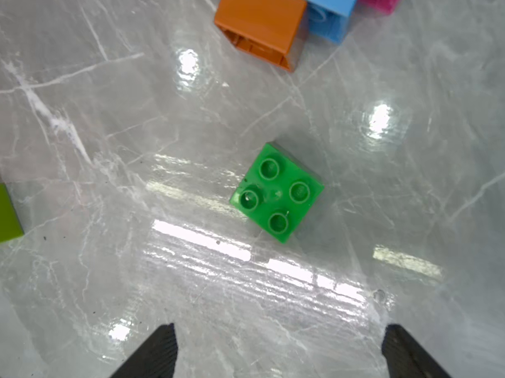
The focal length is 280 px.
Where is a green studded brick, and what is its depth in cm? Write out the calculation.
Location: (275, 193)
Edges: (254, 222), (298, 163)
Size in pixels = sqrt((298 - 254)**2 + (222 - 163)**2) = 74 px
Physical size ~ 3.2 cm
Depth = focal length * physical size / size in pixels = 280 * 3.2 / 74 = 12.1 cm
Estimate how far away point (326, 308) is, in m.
0.15
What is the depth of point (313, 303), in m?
0.15
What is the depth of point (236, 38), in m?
0.13
